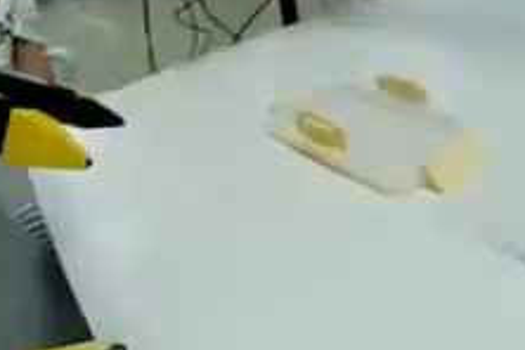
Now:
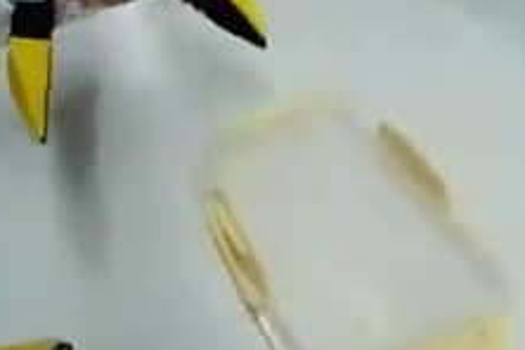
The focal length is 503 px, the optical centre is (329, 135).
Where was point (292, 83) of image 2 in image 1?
[306, 87]
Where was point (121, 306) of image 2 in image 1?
[255, 192]
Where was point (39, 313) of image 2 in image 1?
[196, 212]
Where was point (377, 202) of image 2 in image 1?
[386, 119]
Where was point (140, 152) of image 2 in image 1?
[224, 133]
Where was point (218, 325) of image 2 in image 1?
[322, 181]
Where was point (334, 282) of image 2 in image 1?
[379, 150]
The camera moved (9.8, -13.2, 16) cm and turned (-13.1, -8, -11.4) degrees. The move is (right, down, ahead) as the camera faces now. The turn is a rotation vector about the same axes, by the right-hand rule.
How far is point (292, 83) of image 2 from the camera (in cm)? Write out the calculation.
In image 1: (306, 87)
Lens distortion: small
Without the rotation = (306, 87) rotated by (13.1, 8, 11.4) degrees = (399, -30)
Shift in y = -30 - 83 = -113 px
Pixels from centre = -30 - 135 = -165 px
Depth = (focal length · move down - pixels from centre · move ahead) / shift = (503 · (-13.2) - (-165) · 16) / (-113) = (-6639.6 - (-2640)) / (-113) = -3999.6 / (-113) = 35.4 cm
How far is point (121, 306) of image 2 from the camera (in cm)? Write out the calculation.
In image 1: (255, 192)
Lens distortion: too large to triangulate
Depth by eye ≈ 21.7 cm
